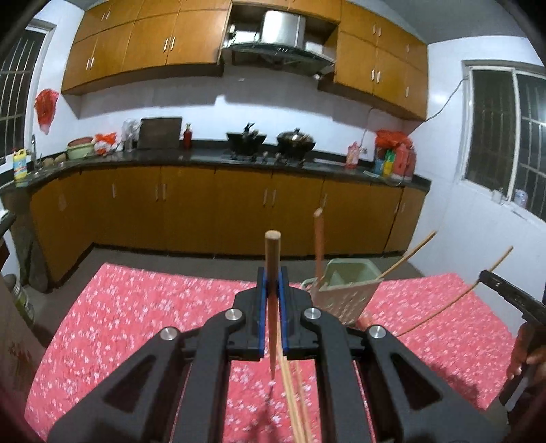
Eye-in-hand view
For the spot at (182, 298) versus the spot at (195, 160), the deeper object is the spot at (195, 160).
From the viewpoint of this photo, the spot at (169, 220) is 1.4 meters away.
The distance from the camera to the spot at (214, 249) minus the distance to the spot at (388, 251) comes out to -0.3 meters.
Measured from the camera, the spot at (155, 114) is 1.5 meters away.
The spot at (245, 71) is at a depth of 1.5 meters.
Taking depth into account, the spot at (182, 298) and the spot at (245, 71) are 1.8 meters apart.
